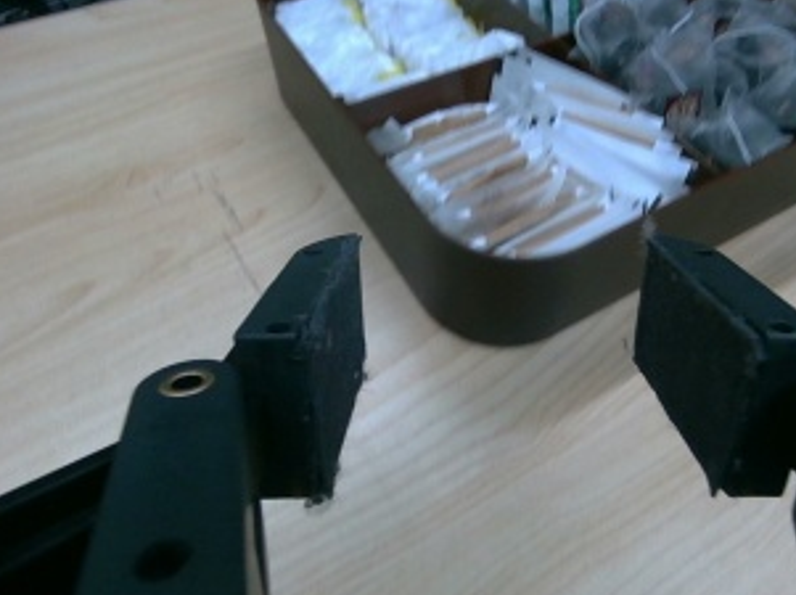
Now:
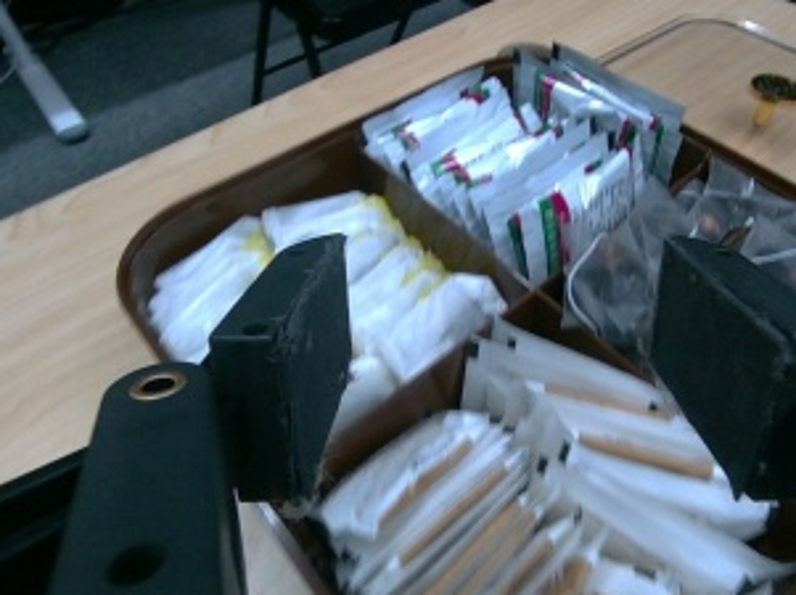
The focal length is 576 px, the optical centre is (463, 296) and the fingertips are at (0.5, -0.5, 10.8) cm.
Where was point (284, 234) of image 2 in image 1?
[373, 0]
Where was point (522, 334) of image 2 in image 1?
[537, 55]
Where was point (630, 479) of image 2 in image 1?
[594, 138]
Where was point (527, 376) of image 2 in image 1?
[535, 78]
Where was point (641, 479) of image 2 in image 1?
[602, 139]
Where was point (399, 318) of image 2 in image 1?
[449, 53]
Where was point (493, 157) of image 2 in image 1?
out of view
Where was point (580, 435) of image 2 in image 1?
[564, 110]
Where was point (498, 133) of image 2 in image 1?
out of view
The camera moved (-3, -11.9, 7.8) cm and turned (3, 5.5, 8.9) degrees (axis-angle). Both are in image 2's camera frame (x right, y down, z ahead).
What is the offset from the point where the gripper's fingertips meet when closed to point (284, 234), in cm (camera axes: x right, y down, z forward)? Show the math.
Same point in image 1: (373, 0)
Lens distortion: small
With the camera's turn undone = (373, 0) rotated by (-3, -5.5, -8.9) degrees = (276, 52)
Shift in y = 52 − 234 = -182 px
Pixels from centre = 52 − 296 = -244 px
Depth = (focal length × move down − pixels from centre × move ahead) ÷ shift = (576 × (-11.9) − (-244) × 7.8) ÷ (-182) = (-6854.4 − (-1903.2)) ÷ (-182) = -4951.2 ÷ (-182) = 27.2 cm
Right of the camera = (x − centre x) × depth ÷ focal length = (284 − 463) × 27.2 ÷ 576 = -8.5 cm
Down from the camera = (y − centre y) × depth ÷ focal length = (234 − 296) × 27.2 ÷ 576 = -2.9 cm
From the fingertips = (right, down, depth) − fingertips = (-8.5, -2.9, 27.2) − (0.5, -0.5, 10.8) = (-9.0, -2.4, 16.4) cm
If I closed now, would that point be between the fingertips? no
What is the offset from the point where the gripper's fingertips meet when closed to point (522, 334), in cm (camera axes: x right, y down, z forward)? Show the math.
Same point in image 1: (537, 55)
Lens distortion: small
With the camera's turn undone = (537, 55) rotated by (-3, -5.5, -8.9) degrees = (446, 87)
Shift in y = 87 − 334 = -247 px
Pixels from centre = 87 − 296 = -209 px
Depth = (focal length × move down − pixels from centre × move ahead) ÷ shift = (576 × (-11.9) − (-209) × 7.8) ÷ (-247) = (-6854.4 − (-1630.2)) ÷ (-247) = -5224.2 ÷ (-247) = 21.2 cm
Right of the camera = (x − centre x) × depth ÷ focal length = (522 − 463) × 21.2 ÷ 576 = 2.2 cm
Down from the camera = (y − centre y) × depth ÷ focal length = (334 − 296) × 21.2 ÷ 576 = 1.4 cm
From the fingertips = (right, down, depth) − fingertips = (2.2, 1.4, 21.2) − (0.5, -0.5, 10.8) = (1.7, 1.9, 10.4) cm
If I closed now, would that point be between the fingertips? no
